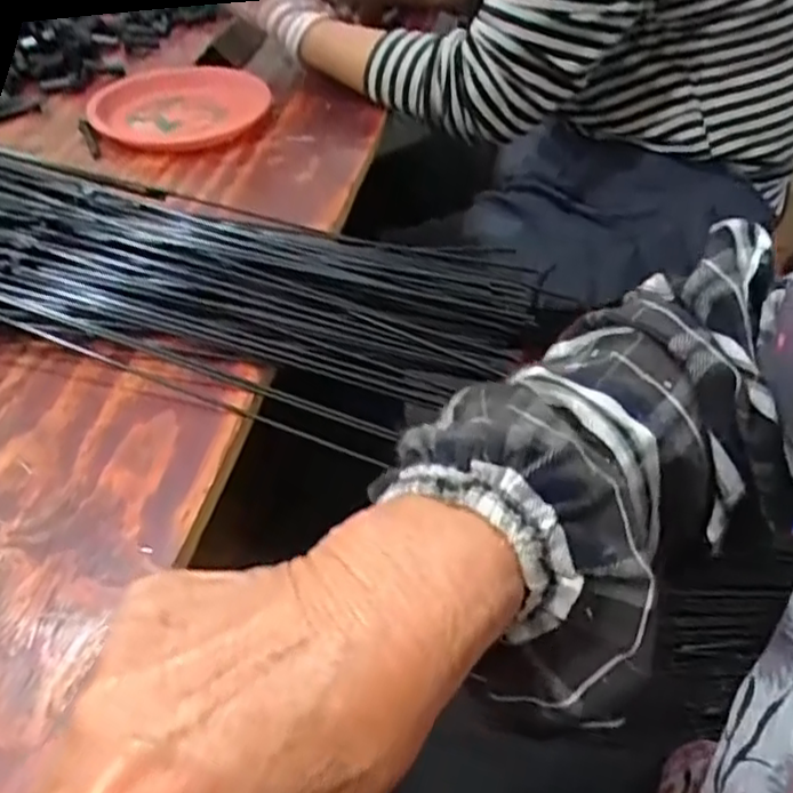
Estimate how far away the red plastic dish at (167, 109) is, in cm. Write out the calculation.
Opposite edges: (84, 115), (271, 103)
Real size ≈ 17.2 cm
Apparent size = √((271 - 84)² + (115 - 103)²) = 187 px
Focal length ≈ 790 px
Distance = focal length · real size / apparent size = 790 · 17.2 / 187 = 72.7 cm
